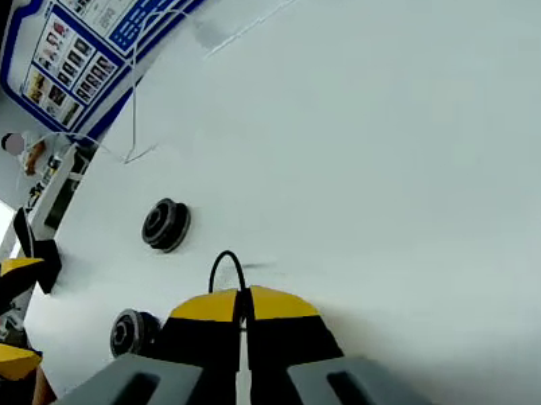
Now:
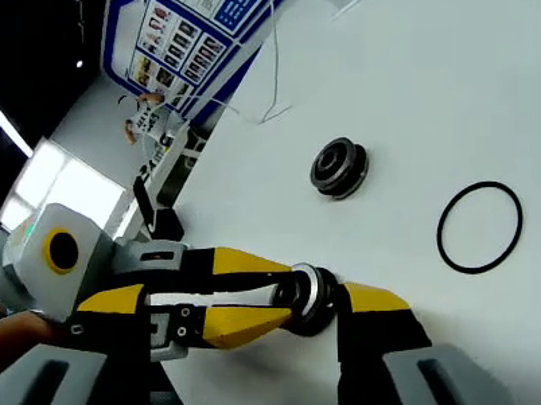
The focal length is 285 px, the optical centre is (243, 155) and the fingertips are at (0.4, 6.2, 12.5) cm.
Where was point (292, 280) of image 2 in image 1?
[122, 323]
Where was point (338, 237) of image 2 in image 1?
[157, 286]
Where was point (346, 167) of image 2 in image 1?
[167, 226]
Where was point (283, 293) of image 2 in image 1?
[116, 334]
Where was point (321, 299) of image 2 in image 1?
[143, 338]
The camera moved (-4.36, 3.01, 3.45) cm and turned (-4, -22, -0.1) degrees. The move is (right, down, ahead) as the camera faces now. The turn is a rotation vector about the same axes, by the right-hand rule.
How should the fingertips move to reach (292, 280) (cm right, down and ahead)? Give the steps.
Same point in image 1: (122, 323)
Lens distortion: too large to triangulate
Depth ≈ 14.7 cm
Right of the camera ≈ 2.7 cm
Down from the camera ≈ 7.0 cm
Offset = (right, down, depth) − fingertips = (2.7, 7.0, 14.7) − (0.4, 6.2, 12.5) = (2.3, 0.8, 2.2) cm
Between the fingers? no
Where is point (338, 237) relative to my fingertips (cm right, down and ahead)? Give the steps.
Same point in image 1: (157, 286)
Lens distortion: too large to triangulate
Depth ≈ 16.8 cm
Right of the camera ≈ 6.0 cm
Down from the camera ≈ 5.2 cm
Offset = (right, down, depth) − fingertips = (6.0, 5.2, 16.8) − (0.4, 6.2, 12.5) = (5.6, -1.0, 4.3) cm
Between the fingers? no
